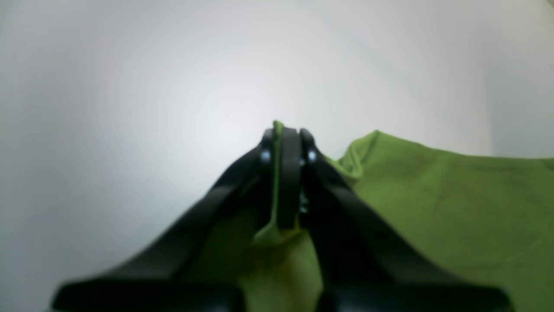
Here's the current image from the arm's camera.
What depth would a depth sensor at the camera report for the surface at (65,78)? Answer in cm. 15.8 cm
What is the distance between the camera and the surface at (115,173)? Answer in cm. 14.7 cm
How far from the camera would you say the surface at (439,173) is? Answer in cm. 19.2 cm
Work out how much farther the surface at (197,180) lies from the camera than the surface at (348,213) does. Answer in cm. 8.6 cm
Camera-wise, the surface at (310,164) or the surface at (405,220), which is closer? The surface at (310,164)
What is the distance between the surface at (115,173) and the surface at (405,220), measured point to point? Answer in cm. 20.0 cm
